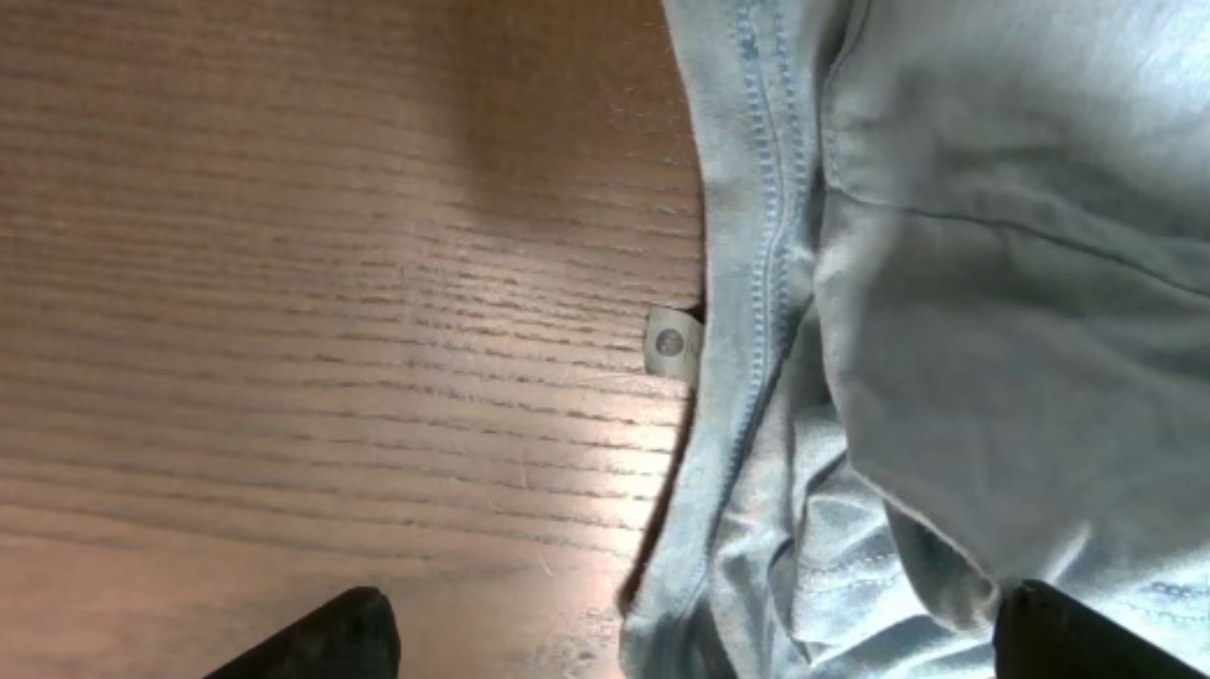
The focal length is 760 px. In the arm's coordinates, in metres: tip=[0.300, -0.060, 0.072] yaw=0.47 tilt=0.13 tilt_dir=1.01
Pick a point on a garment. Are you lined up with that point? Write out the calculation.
Garment: at (1067, 149)
Going straight down, the gripper lands at: (655, 364)
Gap right in the image ≈ 0.086 m
Gap up in the image ≈ 0.048 m
Image right, in the arm's axes = (cos(yaw), sin(yaw)) = (cos(0.47), sin(0.47)) = (0.892, 0.453)
Image up, in the arm's axes = (-sin(yaw), cos(yaw)) = (-0.453, 0.892)
Move = gap right × image right + gap up × image up = 0.086 × (0.892, 0.453) + 0.048 × (-0.453, 0.892) = (0.055, 0.082) m
Target = tip + move = (0.300, -0.060) + (0.055, 0.082) = (0.355, 0.022) m
Length of the move = √(0.055² + 0.082²) = 0.099 m
Lined up (within 0.02 m)? 0.099 ≥ 0.02, so no
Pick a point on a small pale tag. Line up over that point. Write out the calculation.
Small pale tag: at (675, 332)
Going straight down, the gripper lands at: (655, 364)
Gap right in the image ≈ 0.005 m
Gap up in the image ≈ 0.008 m
Image right, in the arm's axes = (cos(yaw), sin(yaw)) = (cos(0.47), sin(0.47)) = (0.892, 0.453)
Image up, in the arm's axes = (-sin(yaw), cos(yaw)) = (-0.453, 0.892)
Move = gap right × image right + gap up × image up = 0.005 × (0.892, 0.453) + 0.008 × (-0.453, 0.892) = (0.001, 0.009) m
Target = tip + move = (0.300, -0.060) + (0.001, 0.009) = (0.301, -0.051) m
Length of the move = √(0.001² + 0.009²) = 0.009 m
Lined up to begin with (within 0.02 m)? 0.009 < 0.02, so yes
